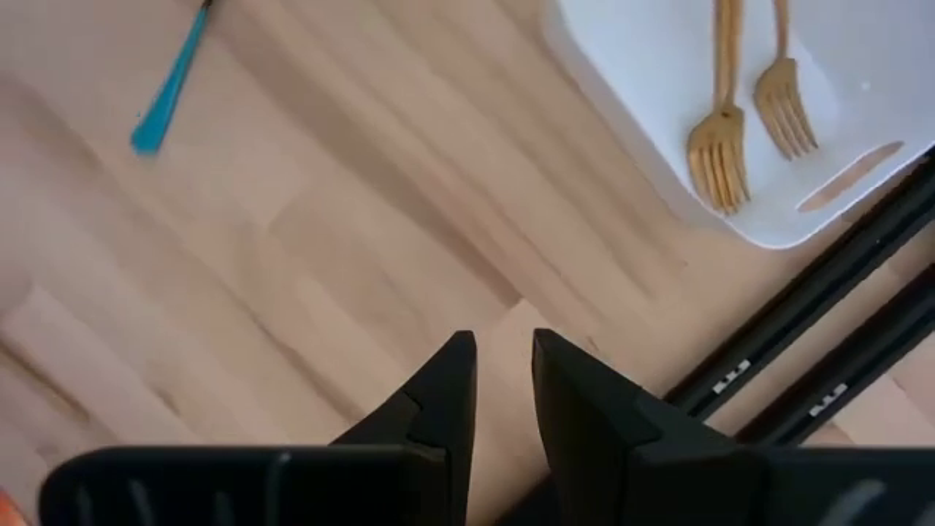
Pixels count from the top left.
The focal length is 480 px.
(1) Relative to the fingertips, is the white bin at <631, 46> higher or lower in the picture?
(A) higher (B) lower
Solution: A
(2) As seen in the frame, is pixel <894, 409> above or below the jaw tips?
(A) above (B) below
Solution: B
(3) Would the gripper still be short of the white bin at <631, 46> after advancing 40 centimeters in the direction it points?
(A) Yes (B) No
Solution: B
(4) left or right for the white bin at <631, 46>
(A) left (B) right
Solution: B
